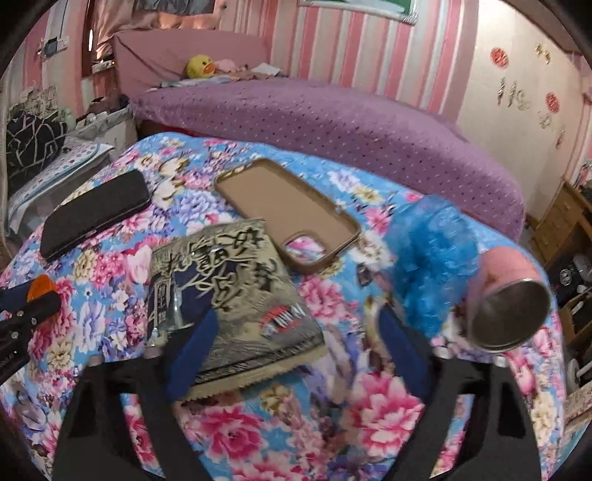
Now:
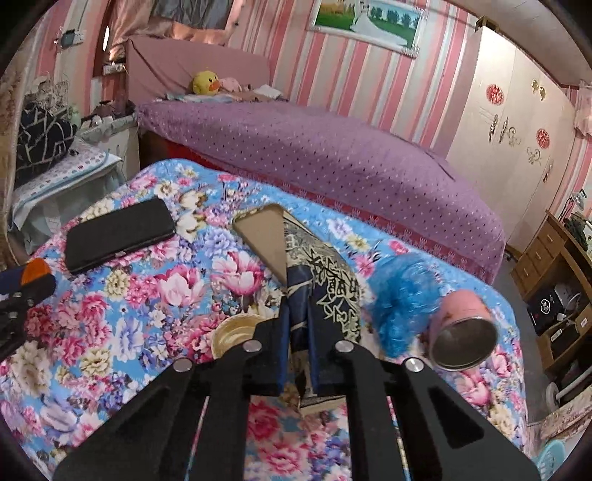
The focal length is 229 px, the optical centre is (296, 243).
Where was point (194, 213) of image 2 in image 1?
[173, 179]
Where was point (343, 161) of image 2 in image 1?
[348, 124]
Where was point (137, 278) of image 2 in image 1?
[104, 256]
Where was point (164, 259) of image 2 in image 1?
[135, 232]
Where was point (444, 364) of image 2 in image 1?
[487, 344]
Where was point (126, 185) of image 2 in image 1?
[109, 165]
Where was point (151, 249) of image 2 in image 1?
[123, 223]
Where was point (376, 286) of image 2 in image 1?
[395, 243]
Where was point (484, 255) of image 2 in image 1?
[505, 219]
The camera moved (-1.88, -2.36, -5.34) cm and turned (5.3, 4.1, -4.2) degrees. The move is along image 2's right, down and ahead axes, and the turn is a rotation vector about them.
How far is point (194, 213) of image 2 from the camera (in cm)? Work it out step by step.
In image 1: (173, 179)
Lens distortion: too large to triangulate
Estimated depth: about 27.8 cm
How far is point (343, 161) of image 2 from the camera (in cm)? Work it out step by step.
In image 1: (348, 124)
Lens distortion: too large to triangulate
Estimated depth: about 79.8 cm
